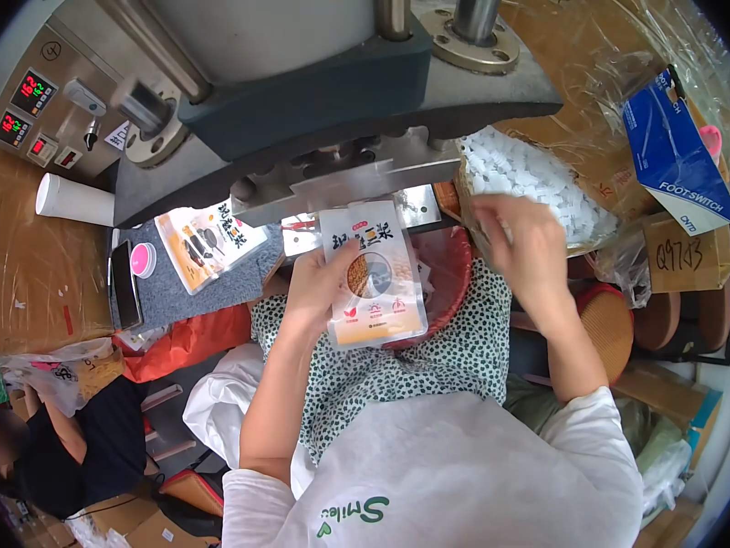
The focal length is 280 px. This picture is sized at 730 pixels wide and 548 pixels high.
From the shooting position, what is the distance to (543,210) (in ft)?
0.70

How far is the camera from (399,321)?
0.973ft

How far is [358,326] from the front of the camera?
0.967 feet

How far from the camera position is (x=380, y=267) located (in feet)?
0.98

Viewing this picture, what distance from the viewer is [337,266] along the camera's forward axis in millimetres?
290

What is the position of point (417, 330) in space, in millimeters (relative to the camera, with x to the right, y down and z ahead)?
(57, 61, 297)

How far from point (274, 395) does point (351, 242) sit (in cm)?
19.0

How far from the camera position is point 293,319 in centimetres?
27.3

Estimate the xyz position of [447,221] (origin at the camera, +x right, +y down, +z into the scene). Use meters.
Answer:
(0.110, -0.071, 0.362)

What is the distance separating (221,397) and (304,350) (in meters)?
0.41

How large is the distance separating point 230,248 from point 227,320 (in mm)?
425

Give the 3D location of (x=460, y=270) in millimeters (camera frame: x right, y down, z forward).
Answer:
(198, -8, 558)

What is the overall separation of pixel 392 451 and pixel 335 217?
0.26m

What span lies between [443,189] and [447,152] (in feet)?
0.50

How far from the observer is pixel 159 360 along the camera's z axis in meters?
0.54

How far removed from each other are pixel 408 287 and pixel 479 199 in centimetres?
12.0

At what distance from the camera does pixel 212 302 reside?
365 mm

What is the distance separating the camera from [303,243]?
0.37 m
